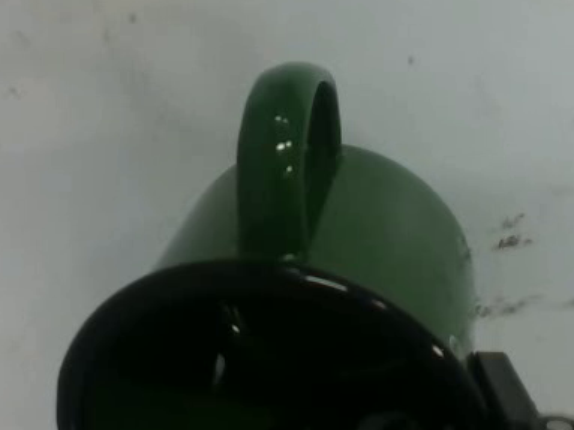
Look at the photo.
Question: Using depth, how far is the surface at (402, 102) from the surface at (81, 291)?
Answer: 4.5 inches.

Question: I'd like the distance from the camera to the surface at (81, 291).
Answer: 11.1 inches.

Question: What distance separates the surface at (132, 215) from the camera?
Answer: 10.8 inches.

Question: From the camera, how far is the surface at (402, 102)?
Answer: 9.9 inches.

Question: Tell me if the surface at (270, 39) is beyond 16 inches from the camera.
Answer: No.

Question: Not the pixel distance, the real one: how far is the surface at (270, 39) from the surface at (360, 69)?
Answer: 1.1 inches.

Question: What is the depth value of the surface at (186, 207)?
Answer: 10.6 inches.

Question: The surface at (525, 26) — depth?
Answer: 9.5 inches.

